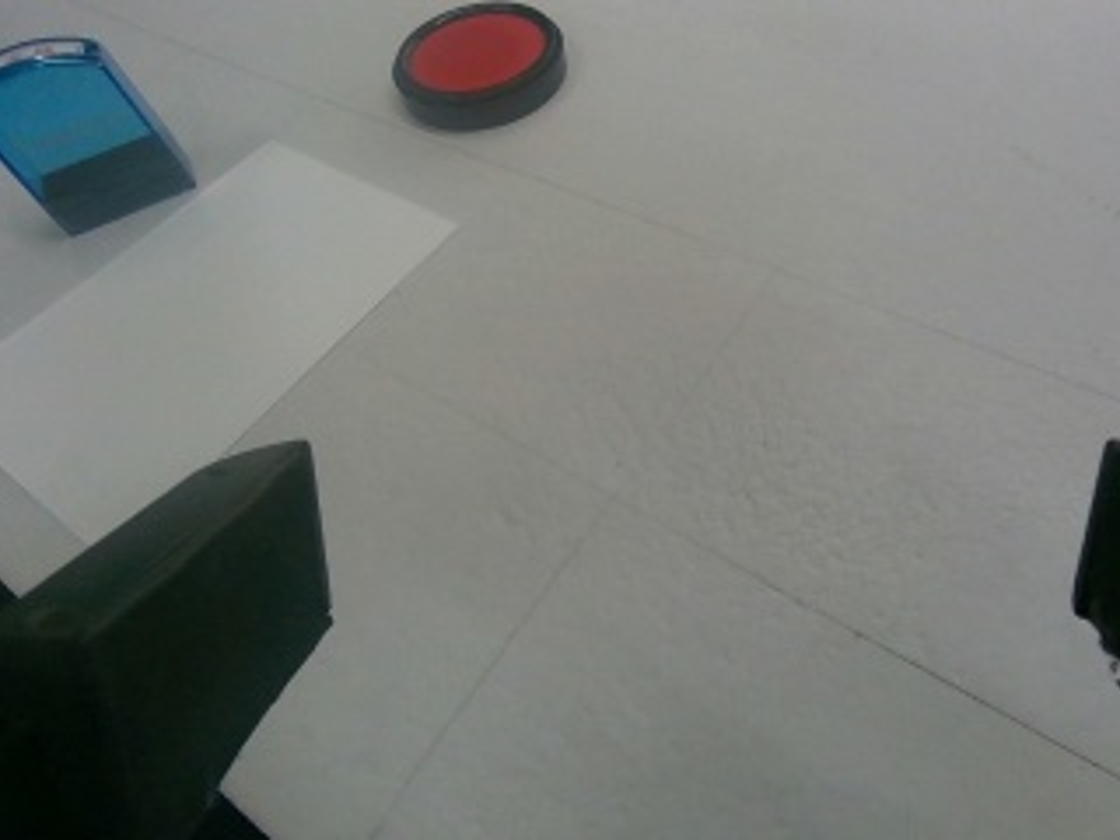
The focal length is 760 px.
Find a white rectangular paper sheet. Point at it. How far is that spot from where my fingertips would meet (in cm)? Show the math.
Where the fingertips would meet: at (688, 463), depth ~ 11.2 cm
White rectangular paper sheet: at (187, 330), depth ~ 25.2 cm
Ahead = object depth - fingertip depth = 25.2 - 11.2 = 14.0 cm
Right of the fingertips ~ -15.6 cm
Down from the fingertips ~ -3.6 cm
Total distance = sqrt(ahead**2 + right**2 + down**2) = sqrt(14.0**2 + (-15.6)**2 + (-3.6)**2) = 21.3 cm
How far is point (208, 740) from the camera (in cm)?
6.7
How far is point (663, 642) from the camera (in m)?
0.18
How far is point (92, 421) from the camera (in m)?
0.23
